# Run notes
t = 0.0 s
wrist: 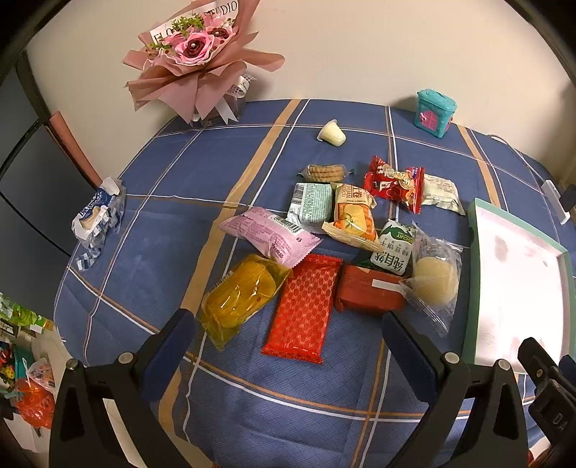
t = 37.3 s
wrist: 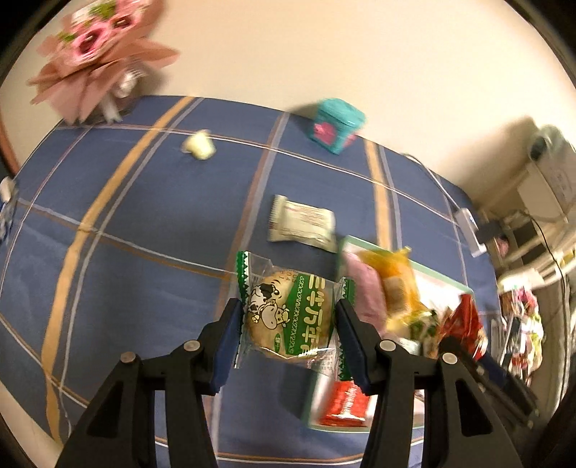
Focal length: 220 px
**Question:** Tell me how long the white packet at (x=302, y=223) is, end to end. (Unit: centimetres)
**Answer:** 9.3

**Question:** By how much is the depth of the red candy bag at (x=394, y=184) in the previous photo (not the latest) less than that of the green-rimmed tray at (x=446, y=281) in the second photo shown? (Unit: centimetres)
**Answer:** 4.3

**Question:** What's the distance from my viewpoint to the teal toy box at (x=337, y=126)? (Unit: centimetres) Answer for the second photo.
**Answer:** 33.9

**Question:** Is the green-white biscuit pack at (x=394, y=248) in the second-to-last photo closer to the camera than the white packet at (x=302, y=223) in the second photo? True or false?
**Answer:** True

